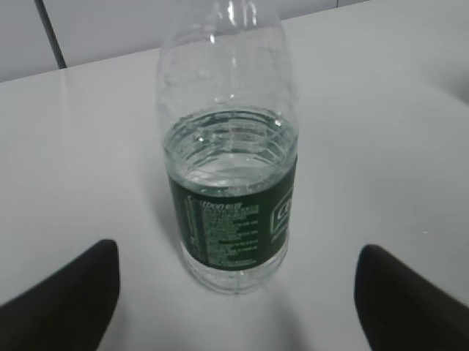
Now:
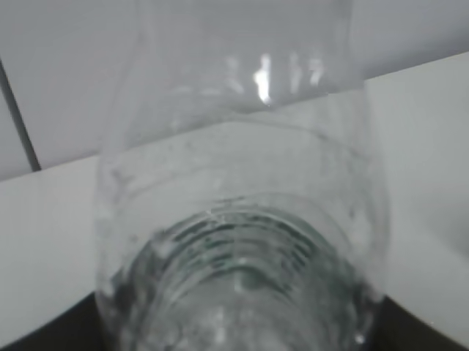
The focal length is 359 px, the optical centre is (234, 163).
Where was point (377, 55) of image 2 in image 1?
out of view
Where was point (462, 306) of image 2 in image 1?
[414, 160]
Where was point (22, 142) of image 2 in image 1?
[49, 39]
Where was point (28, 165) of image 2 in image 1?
[56, 63]
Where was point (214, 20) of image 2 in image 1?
out of view
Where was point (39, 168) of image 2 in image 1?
[65, 66]
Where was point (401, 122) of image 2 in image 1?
[393, 35]
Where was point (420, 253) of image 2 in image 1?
[387, 128]
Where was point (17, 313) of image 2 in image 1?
[63, 161]
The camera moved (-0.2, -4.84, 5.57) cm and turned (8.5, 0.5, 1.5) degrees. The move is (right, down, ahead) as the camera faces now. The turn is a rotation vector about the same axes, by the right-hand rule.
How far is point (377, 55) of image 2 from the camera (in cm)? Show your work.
In image 1: out of view, so can't triangulate
Estimated depth ≈ 52.7 cm
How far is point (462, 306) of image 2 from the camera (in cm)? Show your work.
In image 1: (414, 160)
Lens distortion: small
Corrected for the turn = (414, 160) rotated by (-8.5, -0.5, -1.5) degrees = (412, 209)
Shift in y = 209 − 306 = -97 px
Pixels from centre = 209 − 163 = 46 px
Depth = (focal length × move down − pixels from centre × move ahead) ÷ shift = (359 × (-4.84) − 46 × 5.57) ÷ (-97) = (-1737.56 − 256.22) ÷ (-97) = -1993.78 ÷ (-97) = 20.6 cm
